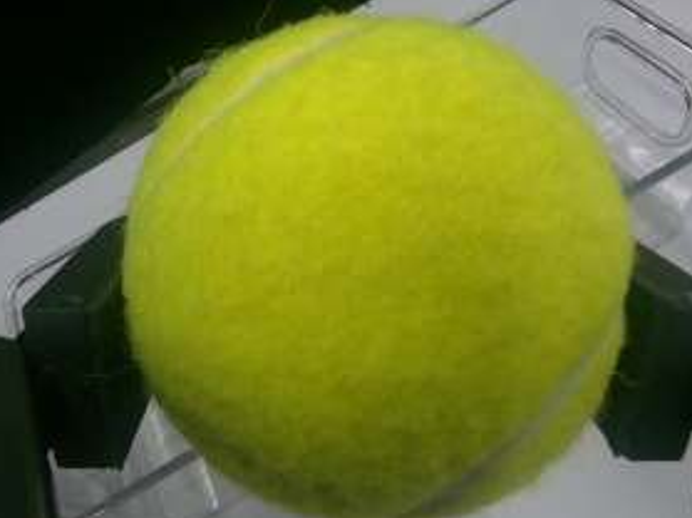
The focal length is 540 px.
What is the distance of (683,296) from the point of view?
7.6cm

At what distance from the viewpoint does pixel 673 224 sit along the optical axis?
0.757ft

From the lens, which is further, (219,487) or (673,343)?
(219,487)

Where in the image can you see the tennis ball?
[380,266]

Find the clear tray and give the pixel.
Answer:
(656,95)

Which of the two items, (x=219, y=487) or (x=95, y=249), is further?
(x=219, y=487)

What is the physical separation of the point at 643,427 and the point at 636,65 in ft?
0.663

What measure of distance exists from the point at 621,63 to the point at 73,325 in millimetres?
246

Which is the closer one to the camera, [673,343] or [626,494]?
[673,343]

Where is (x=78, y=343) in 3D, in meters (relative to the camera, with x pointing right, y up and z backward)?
(-0.036, -0.011, -0.070)

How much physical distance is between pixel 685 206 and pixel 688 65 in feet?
0.186

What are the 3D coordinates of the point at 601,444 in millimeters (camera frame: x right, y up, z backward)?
(93, -68, -203)

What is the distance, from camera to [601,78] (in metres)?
0.256

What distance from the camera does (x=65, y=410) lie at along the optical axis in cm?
7.3

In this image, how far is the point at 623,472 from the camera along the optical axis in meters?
0.197

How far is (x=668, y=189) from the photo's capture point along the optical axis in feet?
0.719

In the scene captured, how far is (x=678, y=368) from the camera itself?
0.077m

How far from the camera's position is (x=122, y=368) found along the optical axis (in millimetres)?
78
